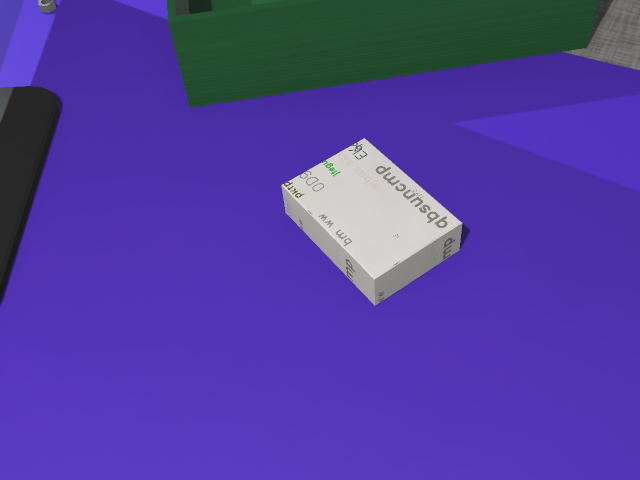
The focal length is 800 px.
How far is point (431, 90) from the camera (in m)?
0.58
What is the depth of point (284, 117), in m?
0.57
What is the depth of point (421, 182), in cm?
52.4
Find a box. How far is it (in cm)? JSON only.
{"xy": [371, 220], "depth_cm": 47.0}
